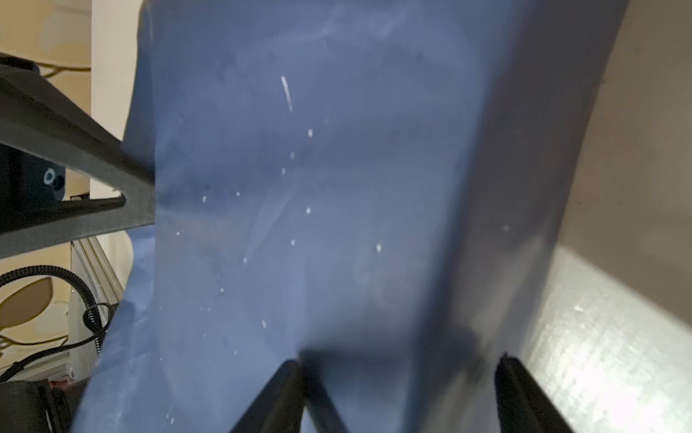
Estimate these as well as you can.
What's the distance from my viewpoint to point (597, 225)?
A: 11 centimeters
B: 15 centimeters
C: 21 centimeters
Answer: A
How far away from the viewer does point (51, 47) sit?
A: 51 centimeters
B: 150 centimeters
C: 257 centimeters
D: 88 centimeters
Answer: A
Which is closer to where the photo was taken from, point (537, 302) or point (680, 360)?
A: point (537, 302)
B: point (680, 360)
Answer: B
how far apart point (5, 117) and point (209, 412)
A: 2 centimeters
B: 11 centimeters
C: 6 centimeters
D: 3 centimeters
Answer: B
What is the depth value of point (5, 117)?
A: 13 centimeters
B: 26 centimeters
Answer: A
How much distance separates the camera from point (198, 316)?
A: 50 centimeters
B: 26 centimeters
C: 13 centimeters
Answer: C
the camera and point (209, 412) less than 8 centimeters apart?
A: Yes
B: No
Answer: B
